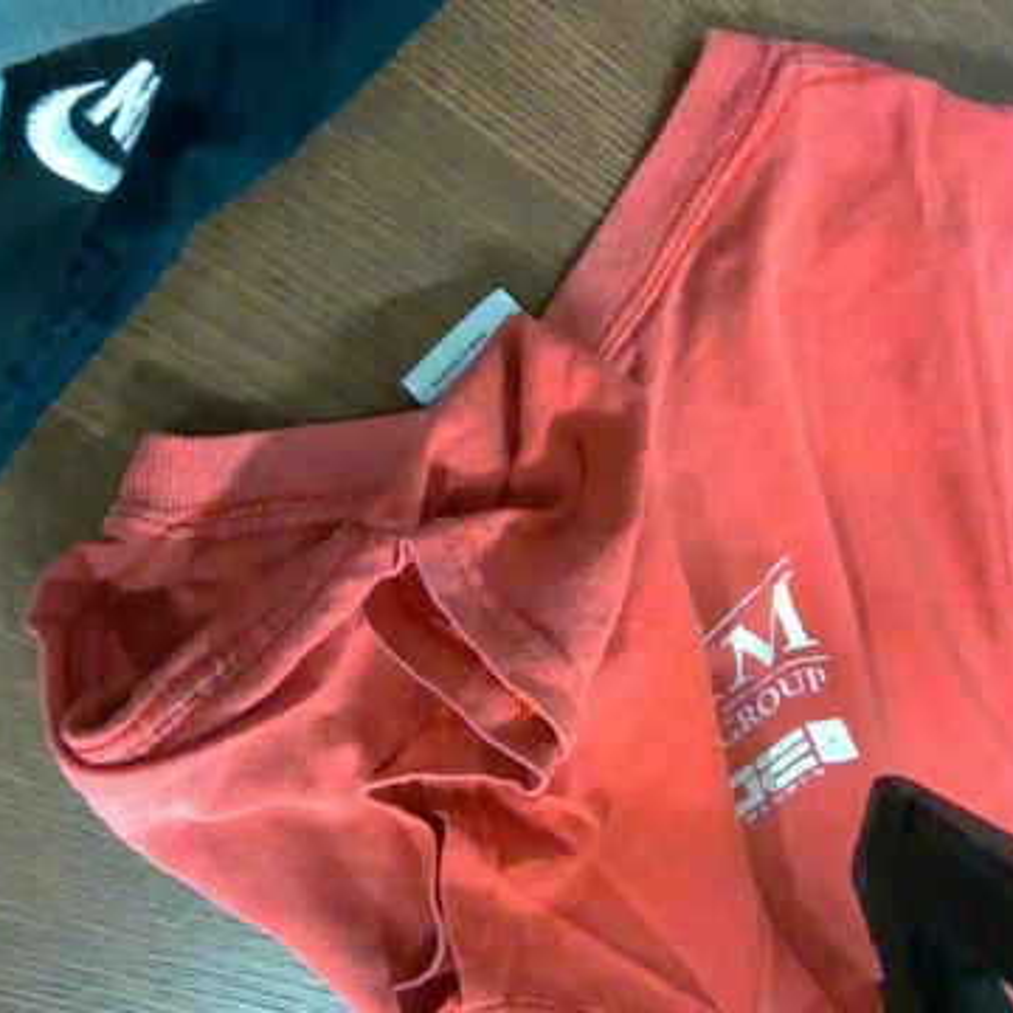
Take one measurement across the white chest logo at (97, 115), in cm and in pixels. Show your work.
Actual span ~ 1.5 cm
Edge pixels: (48, 92), (137, 134)
Span in pixels = sqrt((137 - 48)**2 + (134 - 92)**2) = 98 px
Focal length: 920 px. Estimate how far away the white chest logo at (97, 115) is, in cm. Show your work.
Depth = focal length * actual span / span in pixels = 920 * 1.5 / 98 = 14.1 cm
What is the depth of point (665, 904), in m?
0.245
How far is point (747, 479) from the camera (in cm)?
24.2
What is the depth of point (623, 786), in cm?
23.3
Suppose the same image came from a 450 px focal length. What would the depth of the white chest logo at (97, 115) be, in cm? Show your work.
Depth = focal length * actual span / span in pixels = 450 * 1.5 / 98 = 6.9 cm
